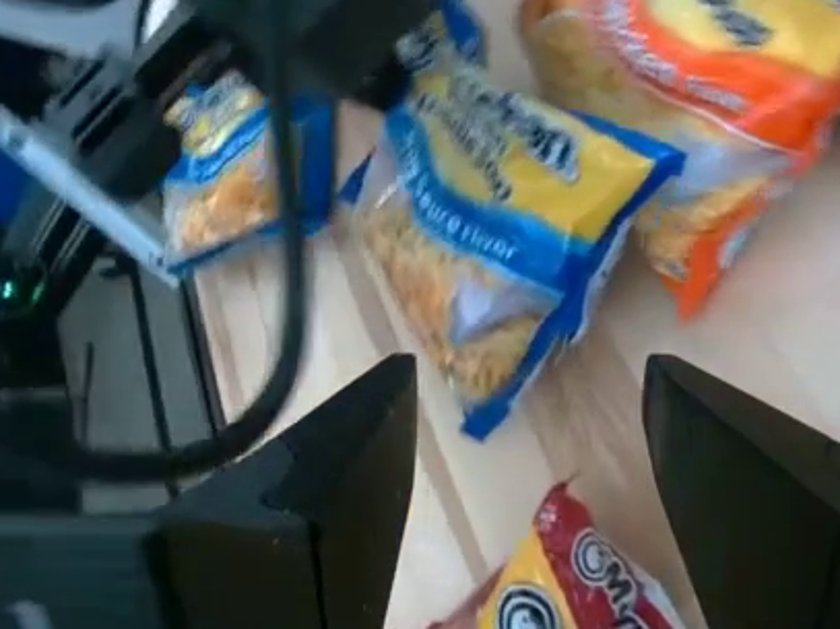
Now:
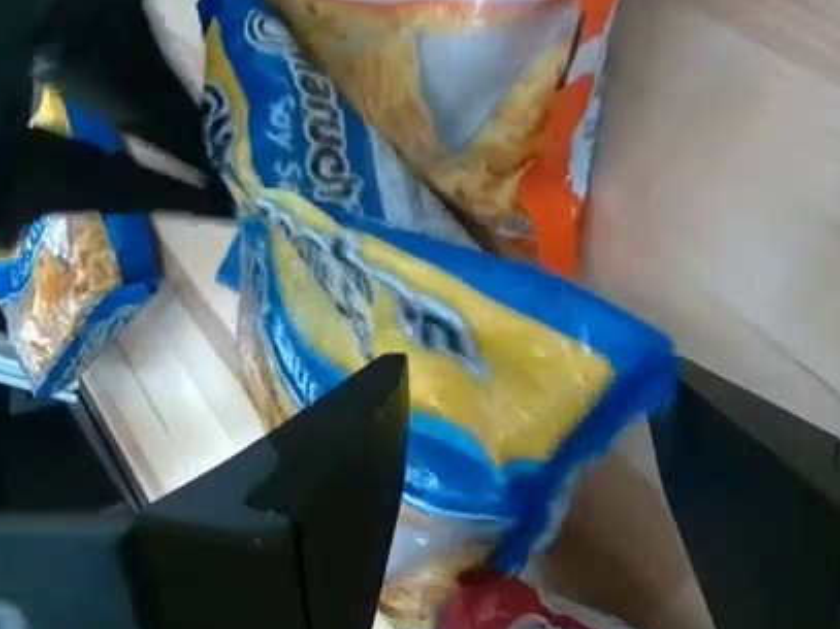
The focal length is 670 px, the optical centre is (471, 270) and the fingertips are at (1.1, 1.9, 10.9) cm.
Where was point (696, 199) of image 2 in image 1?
[814, 317]
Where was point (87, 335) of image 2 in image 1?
[244, 241]
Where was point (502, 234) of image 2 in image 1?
[659, 269]
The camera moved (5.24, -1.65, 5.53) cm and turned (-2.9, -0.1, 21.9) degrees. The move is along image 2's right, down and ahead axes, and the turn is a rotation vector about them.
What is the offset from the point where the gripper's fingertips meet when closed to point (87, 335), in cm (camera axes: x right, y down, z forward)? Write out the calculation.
Match in image 1: (244, 241)
Lens distortion: small
Without the rotation = (244, 241) rotated by (2.9, 0.1, -21.9) degrees = (244, 294)
Disparity in x = 244 - 87 = 157 px
Pixels from centre = 244 - 471 = -227 px
Depth = (focal length * move right - pixels from centre * move ahead) / disparity = (670 * 5.24 - (-227) * 5.53) / 157 = (3510.8 - (-1255.31)) / 157 = 4766.11 / 157 = 30.4 cm
Right of the camera ~ -17.6 cm
Down from the camera ~ 3.0 cm
From the fingertips = (right, down, depth) - fingertips = (-17.6, 3.0, 30.4) - (1.1, 1.9, 10.9) = (-18.7, 1.1, 19.5) cm
Would closing now pinch that exact spot? no
